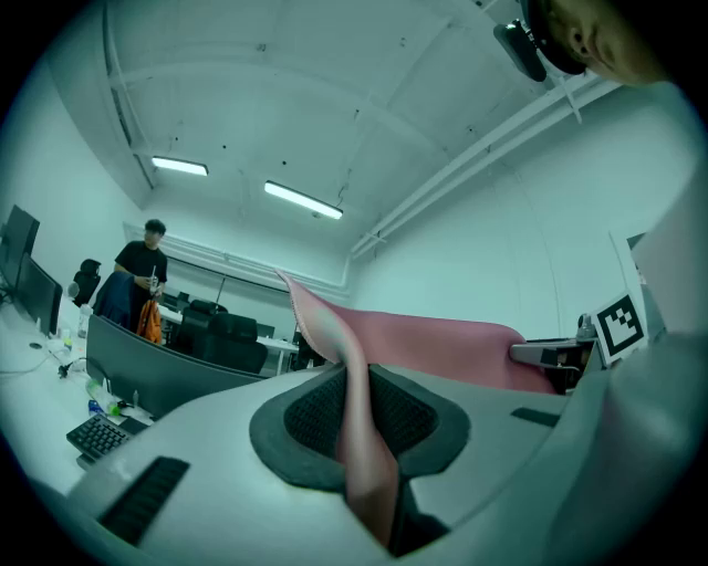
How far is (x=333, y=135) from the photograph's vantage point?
5.576ft

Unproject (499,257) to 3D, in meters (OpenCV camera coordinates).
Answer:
(1.257, -0.223, 1.209)

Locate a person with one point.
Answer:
(144, 265)

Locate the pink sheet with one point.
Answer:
(360, 430)

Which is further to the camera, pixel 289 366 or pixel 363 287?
pixel 363 287

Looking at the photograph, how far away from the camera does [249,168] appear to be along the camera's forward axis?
2155mm

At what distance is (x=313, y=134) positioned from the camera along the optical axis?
5.563 ft

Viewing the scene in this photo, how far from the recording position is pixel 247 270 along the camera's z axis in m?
3.05

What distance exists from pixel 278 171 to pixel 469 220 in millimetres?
2879

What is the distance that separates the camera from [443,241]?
1.88 metres

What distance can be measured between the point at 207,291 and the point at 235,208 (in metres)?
1.86

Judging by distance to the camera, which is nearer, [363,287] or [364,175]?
[364,175]

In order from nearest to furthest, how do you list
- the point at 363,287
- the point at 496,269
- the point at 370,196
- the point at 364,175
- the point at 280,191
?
the point at 496,269, the point at 280,191, the point at 364,175, the point at 370,196, the point at 363,287

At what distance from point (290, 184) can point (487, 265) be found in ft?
10.12

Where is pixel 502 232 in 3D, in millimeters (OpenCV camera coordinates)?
(1327, -453, 1207)

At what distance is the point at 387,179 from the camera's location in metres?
2.26

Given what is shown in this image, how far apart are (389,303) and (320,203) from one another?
1.77 meters

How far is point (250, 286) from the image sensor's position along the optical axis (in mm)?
3131

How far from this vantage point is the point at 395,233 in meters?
2.92
